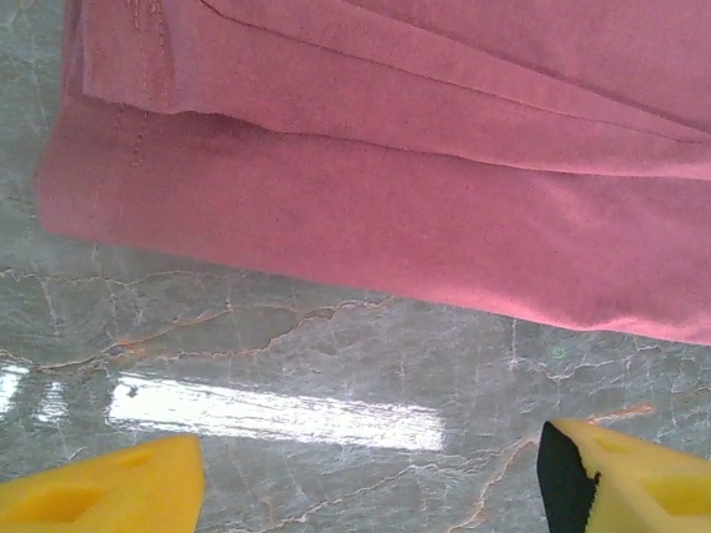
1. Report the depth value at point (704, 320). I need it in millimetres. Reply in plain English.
As far as I can tell, point (704, 320) is 229 millimeters from the camera.
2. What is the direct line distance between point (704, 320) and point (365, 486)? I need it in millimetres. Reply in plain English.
The distance separating point (704, 320) and point (365, 486) is roughly 176 millimeters.
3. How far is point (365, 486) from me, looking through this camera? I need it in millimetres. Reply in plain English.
Point (365, 486) is at a depth of 202 millimeters.
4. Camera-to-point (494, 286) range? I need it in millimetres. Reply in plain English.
The range from the camera to point (494, 286) is 195 millimeters.
